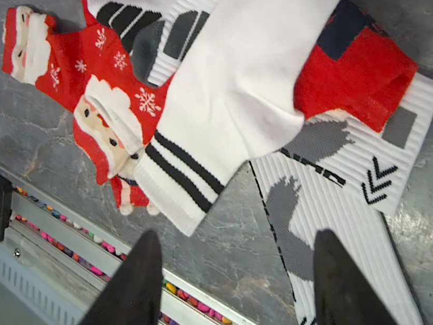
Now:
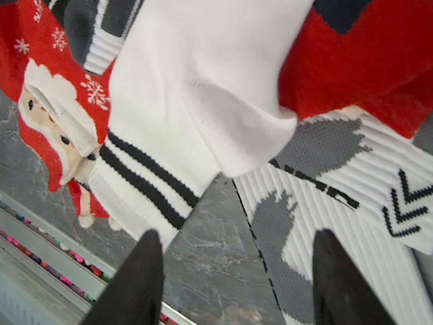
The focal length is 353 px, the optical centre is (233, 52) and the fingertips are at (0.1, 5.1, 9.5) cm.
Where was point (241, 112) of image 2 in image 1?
[266, 112]
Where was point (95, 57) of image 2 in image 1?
[157, 73]
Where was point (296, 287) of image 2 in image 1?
[299, 251]
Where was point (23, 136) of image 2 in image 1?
[77, 139]
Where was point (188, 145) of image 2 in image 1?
[223, 139]
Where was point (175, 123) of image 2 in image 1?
[216, 121]
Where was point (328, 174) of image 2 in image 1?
[324, 160]
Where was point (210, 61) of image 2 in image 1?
[246, 77]
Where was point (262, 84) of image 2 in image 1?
[282, 92]
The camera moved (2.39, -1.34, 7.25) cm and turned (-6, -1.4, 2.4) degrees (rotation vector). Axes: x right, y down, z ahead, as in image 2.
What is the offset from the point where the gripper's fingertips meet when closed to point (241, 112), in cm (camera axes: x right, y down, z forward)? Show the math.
In image 1: (266, 112)
Lens distortion: small
With the camera's turn undone = (266, 112) rotated by (6, 1.4, -2.4) degrees = (276, 73)
Parallax in y = 73 - 112 = -39 px
Pixels from centre = 73 - 52 = 21 px
Depth = (focal length · move down - pixels from centre · move ahead) / parallax = (353 · (-1.34) - 21 · 7.25) / (-39) = (-473.02 - 152.25) / (-39) = -625.27 / (-39) = 16.0 cm
Right of the camera ≈ 0.4 cm
Down from the camera ≈ 2.5 cm
From the fingertips = (right, down, depth) - fingertips = (0.4, 2.5, 16.0) - (0.1, 5.1, 9.5) = (0.3, -2.6, 6.5) cm
Between the fingers? no
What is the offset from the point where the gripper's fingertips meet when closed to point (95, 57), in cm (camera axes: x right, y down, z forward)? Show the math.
In image 1: (157, 73)
Lens distortion: small
With the camera's turn undone = (157, 73) rotated by (6, 1.4, -2.4) degrees = (166, 39)
Parallax in x = 166 - 95 = 71 px
Pixels from centre = 166 - 233 = -67 px
Depth = (focal length · move right - pixels from centre · move ahead) / parallax = (353 · 2.39 - (-67) · 7.25) / 71 = (843.67 - (-485.75)) / 71 = 1329.42 / 71 = 18.7 cm
Right of the camera = (x - centre x) · depth / focal length = (95 - 233) · 18.7 / 353 = -7.3 cm
Down from the camera = (y - centre y) · depth / focal length = (57 - 52) · 18.7 / 353 = 0.3 cm
From the fingertips = (right, down, depth) - fingertips = (-7.3, 0.3, 18.7) - (0.1, 5.1, 9.5) = (-7.4, -4.8, 9.2) cm
Between the fingers? no
